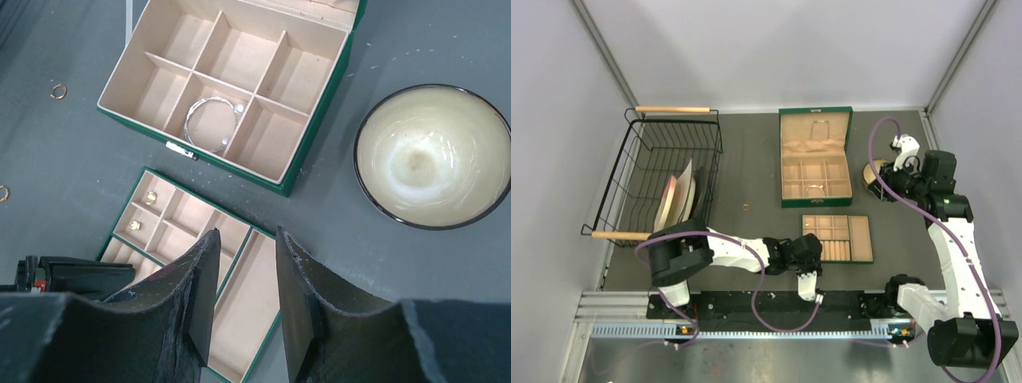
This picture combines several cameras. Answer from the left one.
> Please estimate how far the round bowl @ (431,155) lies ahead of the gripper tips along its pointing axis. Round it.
Still 15 cm.
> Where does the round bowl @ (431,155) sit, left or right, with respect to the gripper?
Easy: right.
